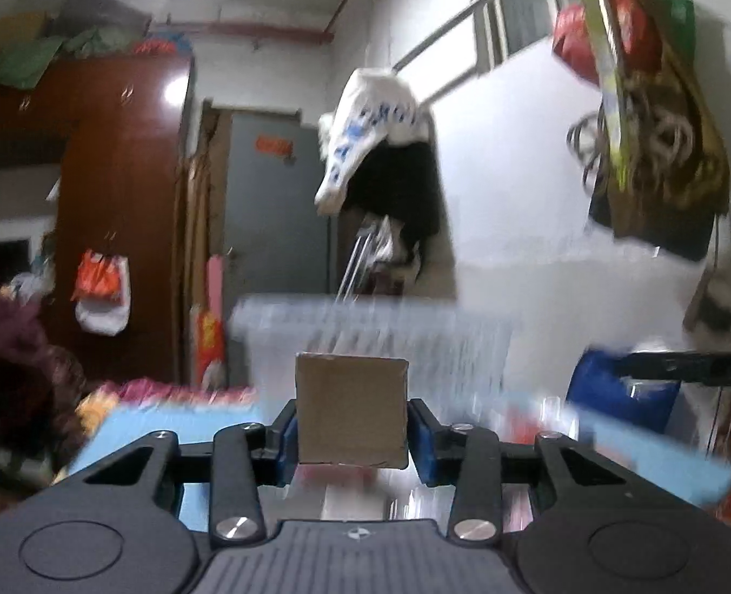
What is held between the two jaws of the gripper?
A small brown box is held between the gripper's jaws.
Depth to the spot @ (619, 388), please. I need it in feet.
About 2.2 ft
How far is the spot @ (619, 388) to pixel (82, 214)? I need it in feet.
About 8.6 ft
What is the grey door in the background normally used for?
It is used to close off or give access to a room.
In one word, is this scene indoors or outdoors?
Indoors
